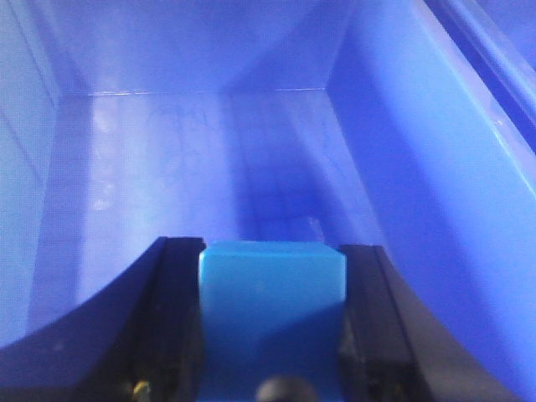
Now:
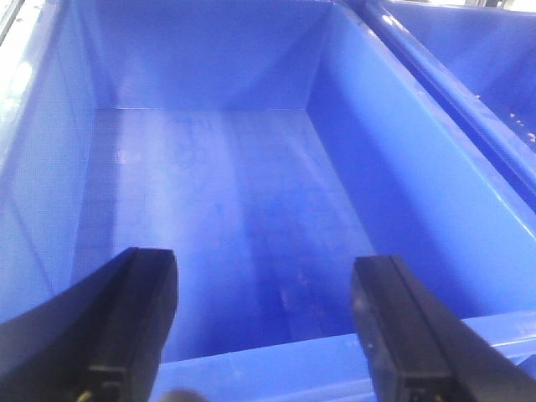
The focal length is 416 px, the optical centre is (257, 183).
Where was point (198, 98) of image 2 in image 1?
[190, 80]
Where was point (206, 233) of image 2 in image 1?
hidden
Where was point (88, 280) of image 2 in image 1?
on the gripper
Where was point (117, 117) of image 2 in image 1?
[87, 108]
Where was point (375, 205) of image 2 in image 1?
[416, 245]
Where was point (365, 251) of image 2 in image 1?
hidden
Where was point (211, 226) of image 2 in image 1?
hidden
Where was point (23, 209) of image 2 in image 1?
out of view
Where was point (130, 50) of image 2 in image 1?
[94, 25]
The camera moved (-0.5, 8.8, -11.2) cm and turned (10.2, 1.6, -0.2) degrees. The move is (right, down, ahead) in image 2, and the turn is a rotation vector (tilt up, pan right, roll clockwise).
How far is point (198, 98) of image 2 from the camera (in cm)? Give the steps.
Same point in image 1: (190, 80)
Lens distortion: small
With the camera's turn undone = (190, 80) rotated by (-10.2, -1.6, 0.2) degrees = (180, 156)
Shift in y = 156 - 98 = 58 px
Pixels from centre = 156 - 183 = -27 px
Depth = (focal length · move down - pixels from centre · move ahead) / shift = (416 · 8.8 - (-27) · (-11.2)) / 58 = (3660.8 - 302.4) / 58 = 3358.4 / 58 = 57.9 cm
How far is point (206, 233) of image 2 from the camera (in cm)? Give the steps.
Same point in image 1: hidden, so can't triangulate
Depth ≈ 43.8 cm
